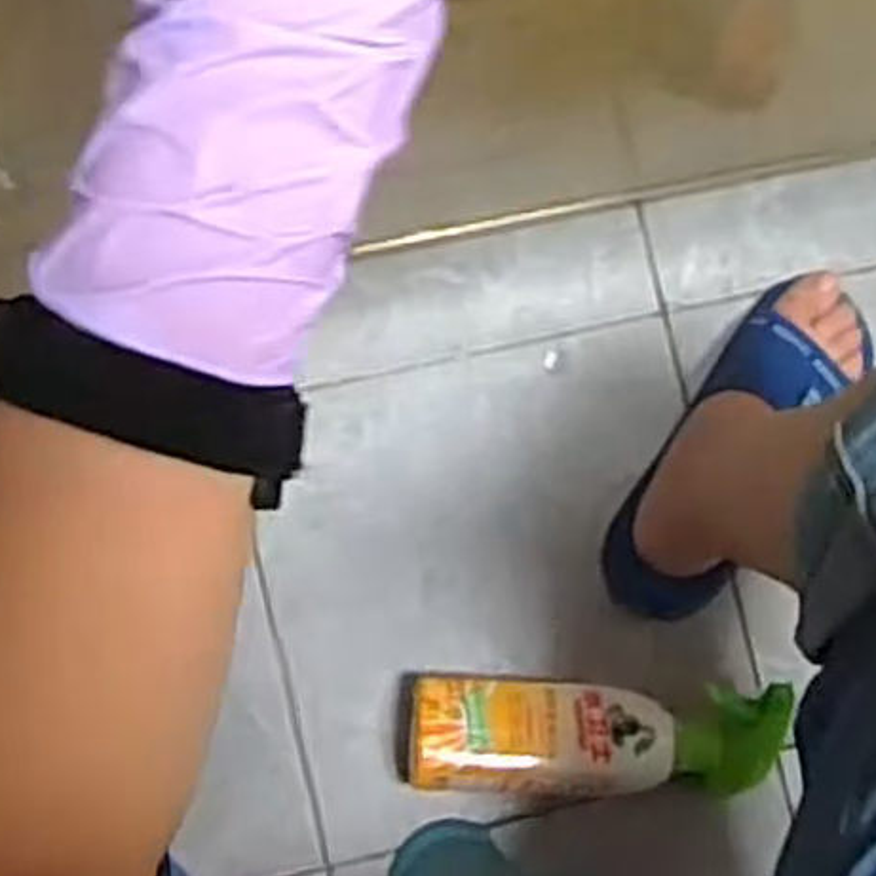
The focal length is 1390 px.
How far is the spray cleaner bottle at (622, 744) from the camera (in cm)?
87.6
